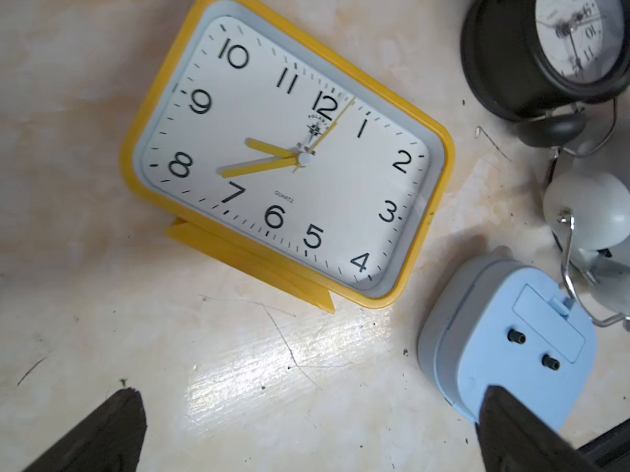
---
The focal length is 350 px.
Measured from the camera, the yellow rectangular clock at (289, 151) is 170 millimetres away.
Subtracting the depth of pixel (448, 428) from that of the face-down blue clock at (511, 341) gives -41 millimetres.
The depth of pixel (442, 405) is 241 millimetres.
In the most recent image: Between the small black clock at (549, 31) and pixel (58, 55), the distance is 265 millimetres.
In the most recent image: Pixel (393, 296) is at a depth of 185 millimetres.
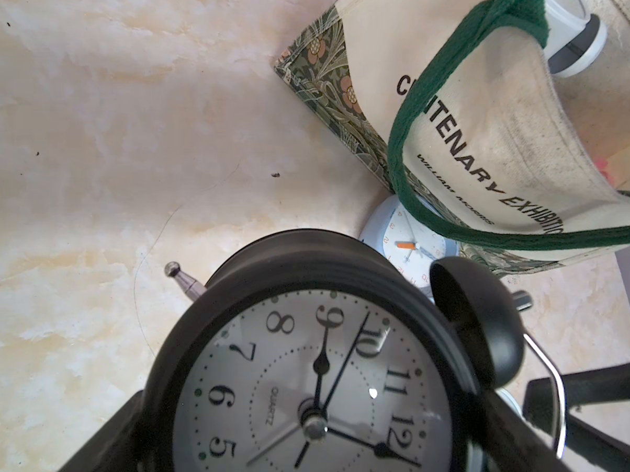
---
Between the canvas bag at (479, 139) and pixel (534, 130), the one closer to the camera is pixel (534, 130).
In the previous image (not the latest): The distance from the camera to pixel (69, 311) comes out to 174 millimetres.
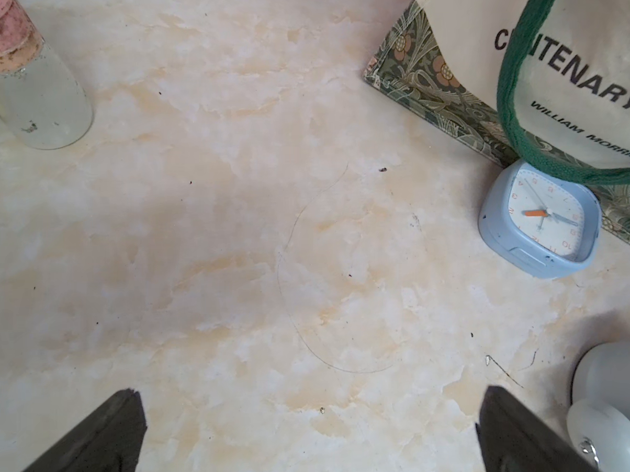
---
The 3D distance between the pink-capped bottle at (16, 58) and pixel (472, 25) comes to 322 millimetres.
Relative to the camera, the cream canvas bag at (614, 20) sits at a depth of 186 millimetres.
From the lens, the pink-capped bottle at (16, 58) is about 221 millimetres away.
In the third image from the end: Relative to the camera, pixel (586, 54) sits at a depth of 206 millimetres.
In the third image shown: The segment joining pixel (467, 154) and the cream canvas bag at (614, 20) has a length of 188 millimetres.
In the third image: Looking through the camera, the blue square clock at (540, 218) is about 325 millimetres away.
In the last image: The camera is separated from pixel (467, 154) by 372 millimetres.
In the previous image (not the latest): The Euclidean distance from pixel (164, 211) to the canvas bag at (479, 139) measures 231 millimetres.
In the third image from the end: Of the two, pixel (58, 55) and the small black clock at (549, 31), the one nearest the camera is pixel (58, 55).
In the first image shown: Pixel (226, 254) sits 154 millimetres from the camera.
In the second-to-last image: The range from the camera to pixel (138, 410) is 79 millimetres.
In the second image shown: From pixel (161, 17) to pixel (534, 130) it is 311 millimetres.
